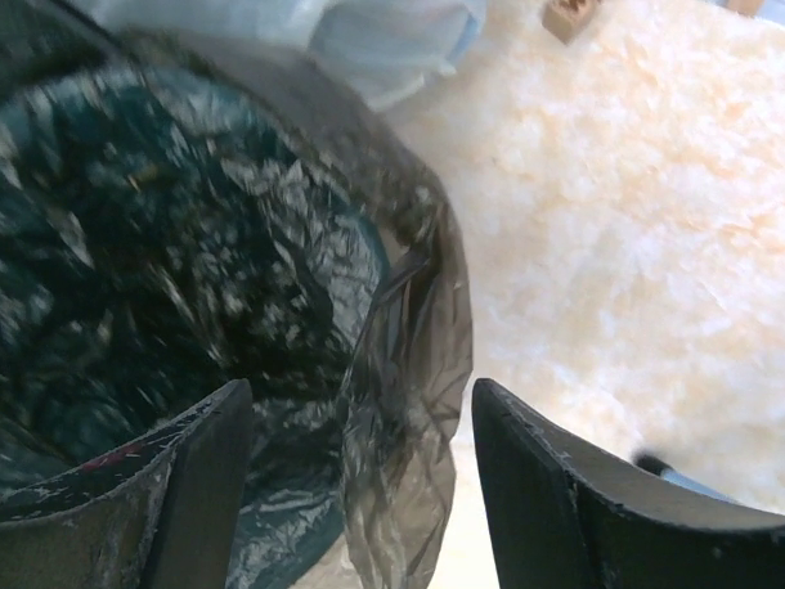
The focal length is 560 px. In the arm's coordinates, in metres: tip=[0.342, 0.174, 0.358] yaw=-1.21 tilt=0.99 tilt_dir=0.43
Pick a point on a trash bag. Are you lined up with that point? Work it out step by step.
Trash bag: pixel (173, 230)
Spot straight below the gripper: (378, 386)
Offset right in the picture ≈ -0.128 m
Offset up in the picture ≈ 0.087 m
Picture right, in the arm's axes = (cos(yaw), sin(yaw)) = (cos(-1.21), sin(-1.21)) = (0.353, -0.936)
Picture up, in the arm's axes = (-sin(yaw), cos(yaw)) = (0.936, 0.353)
Move = offset right · picture right + offset up · picture up = -0.128 · (0.353, -0.936) + 0.087 · (0.936, 0.353) = (0.036, 0.151) m
Goal = tip + move = (0.342, 0.174) + (0.036, 0.151) = (0.378, 0.325) m
Length of the move = √(0.036² + 0.151²) = 0.155 m
Lined up (within 0.02 m)? 0.155 ≥ 0.02, so no
